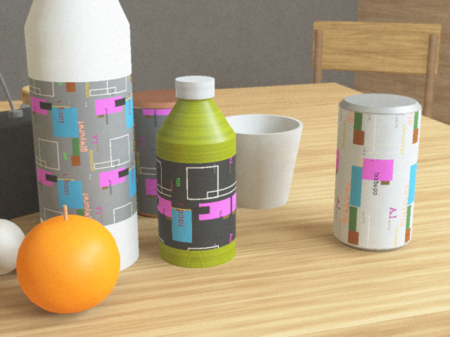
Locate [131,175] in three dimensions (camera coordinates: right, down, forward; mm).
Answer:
(-72, 5, 538)

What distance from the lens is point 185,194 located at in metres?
0.529

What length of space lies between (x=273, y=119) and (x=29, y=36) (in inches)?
11.62

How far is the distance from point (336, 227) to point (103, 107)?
0.224 metres

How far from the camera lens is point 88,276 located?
0.450 meters

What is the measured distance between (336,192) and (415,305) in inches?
5.16

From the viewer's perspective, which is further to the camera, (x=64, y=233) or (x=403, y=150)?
(x=403, y=150)

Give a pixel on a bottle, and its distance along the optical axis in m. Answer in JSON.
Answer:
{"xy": [196, 179], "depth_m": 0.525}

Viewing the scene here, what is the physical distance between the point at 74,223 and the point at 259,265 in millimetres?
160

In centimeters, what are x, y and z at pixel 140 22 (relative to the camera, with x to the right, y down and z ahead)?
(-43.5, -75.9, 360.1)

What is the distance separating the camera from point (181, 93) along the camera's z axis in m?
0.527

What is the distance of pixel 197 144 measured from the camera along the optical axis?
20.37 inches

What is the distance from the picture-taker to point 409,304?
488 mm

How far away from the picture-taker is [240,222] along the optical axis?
641 mm

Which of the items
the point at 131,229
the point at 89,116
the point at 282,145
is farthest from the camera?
the point at 282,145

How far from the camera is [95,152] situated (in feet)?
1.662

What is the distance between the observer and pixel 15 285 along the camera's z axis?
1.701ft

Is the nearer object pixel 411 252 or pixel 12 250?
pixel 12 250

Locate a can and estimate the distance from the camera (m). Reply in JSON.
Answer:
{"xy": [376, 170], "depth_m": 0.551}
